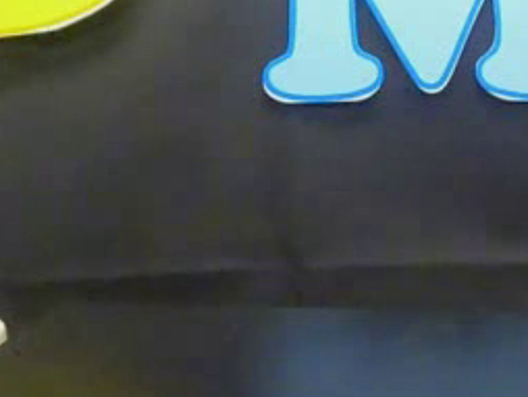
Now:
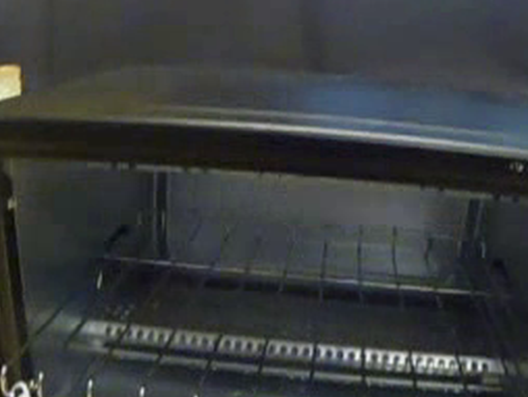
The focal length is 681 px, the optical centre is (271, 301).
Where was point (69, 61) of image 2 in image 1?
[13, 245]
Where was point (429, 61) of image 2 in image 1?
[408, 227]
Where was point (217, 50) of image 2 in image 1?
[172, 230]
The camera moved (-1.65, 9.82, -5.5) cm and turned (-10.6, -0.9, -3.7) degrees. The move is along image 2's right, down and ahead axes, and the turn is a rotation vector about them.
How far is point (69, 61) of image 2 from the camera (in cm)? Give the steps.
In image 1: (13, 245)
Lens distortion: too large to triangulate
Depth by eye ≈ 64.3 cm
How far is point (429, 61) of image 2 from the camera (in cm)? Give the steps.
In image 1: (408, 227)
Lens distortion: too large to triangulate
Depth by eye ≈ 63.6 cm
